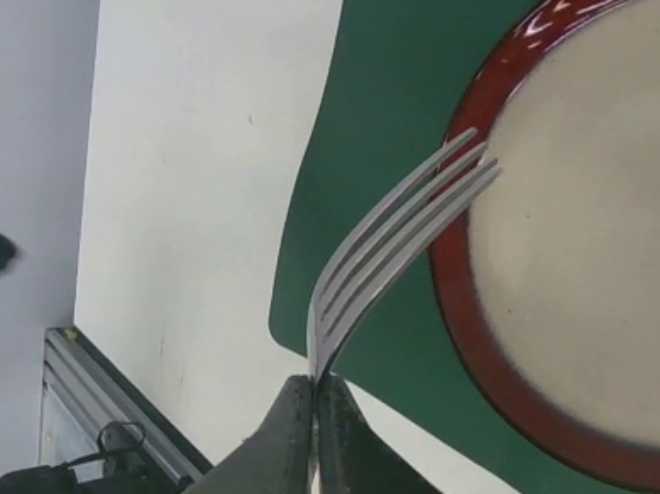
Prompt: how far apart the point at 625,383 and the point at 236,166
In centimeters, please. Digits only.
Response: 31.6

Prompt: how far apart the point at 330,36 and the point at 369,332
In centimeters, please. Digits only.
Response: 17.9

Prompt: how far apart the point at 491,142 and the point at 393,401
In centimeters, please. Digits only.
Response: 15.2

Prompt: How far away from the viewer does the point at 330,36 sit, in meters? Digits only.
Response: 0.410

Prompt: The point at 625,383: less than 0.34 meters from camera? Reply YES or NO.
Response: YES

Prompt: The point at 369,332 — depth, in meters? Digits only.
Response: 0.380

